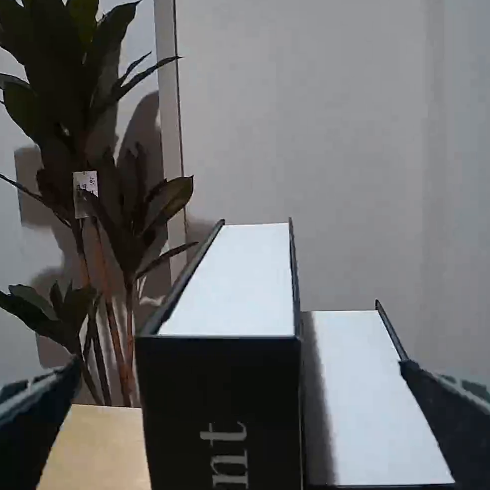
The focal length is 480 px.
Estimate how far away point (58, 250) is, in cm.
153.3
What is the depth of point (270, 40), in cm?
150.5
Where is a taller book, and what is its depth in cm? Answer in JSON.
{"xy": [220, 378], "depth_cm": 11.2}
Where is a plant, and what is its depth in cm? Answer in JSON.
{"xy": [65, 45], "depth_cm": 111.8}
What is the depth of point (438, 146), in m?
1.370
